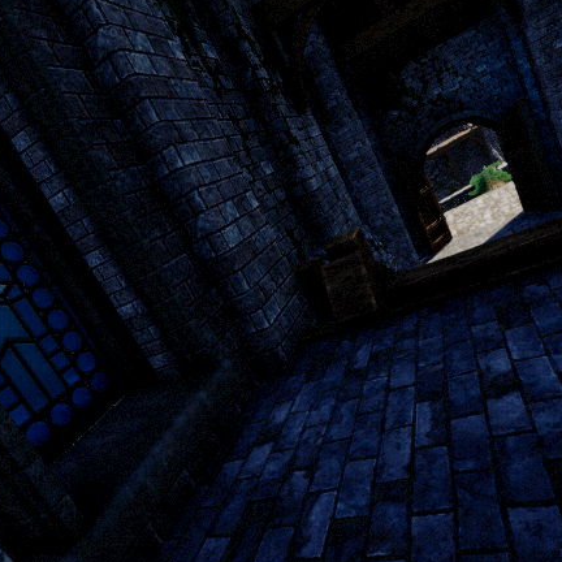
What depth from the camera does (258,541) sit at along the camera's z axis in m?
2.01

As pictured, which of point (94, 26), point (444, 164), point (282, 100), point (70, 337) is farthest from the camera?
point (444, 164)

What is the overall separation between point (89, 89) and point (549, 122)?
44.2 feet

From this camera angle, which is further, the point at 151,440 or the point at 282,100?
the point at 282,100

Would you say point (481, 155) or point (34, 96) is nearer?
point (34, 96)

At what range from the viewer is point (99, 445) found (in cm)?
238

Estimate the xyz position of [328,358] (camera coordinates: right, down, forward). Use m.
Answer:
(0.40, 0.65, 3.50)

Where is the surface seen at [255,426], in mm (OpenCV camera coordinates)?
(-183, 1063, 3042)

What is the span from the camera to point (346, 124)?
453 inches

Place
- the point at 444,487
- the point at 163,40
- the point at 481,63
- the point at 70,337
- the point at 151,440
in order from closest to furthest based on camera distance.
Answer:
1. the point at 444,487
2. the point at 151,440
3. the point at 70,337
4. the point at 163,40
5. the point at 481,63

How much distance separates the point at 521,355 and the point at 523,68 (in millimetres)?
13124

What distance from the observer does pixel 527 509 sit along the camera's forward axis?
1514 mm

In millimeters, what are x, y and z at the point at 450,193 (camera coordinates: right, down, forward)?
(14330, -7389, 34757)

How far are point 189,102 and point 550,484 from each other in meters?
3.70

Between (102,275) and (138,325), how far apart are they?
0.40 m

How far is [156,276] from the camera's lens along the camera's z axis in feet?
8.78

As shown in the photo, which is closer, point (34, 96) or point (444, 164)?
point (34, 96)

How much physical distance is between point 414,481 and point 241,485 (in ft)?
3.53

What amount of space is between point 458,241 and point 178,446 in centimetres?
1392

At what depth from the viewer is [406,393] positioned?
2.52 metres

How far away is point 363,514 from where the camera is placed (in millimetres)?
1853

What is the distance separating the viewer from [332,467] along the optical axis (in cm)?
224

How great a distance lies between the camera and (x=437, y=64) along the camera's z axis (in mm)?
13098
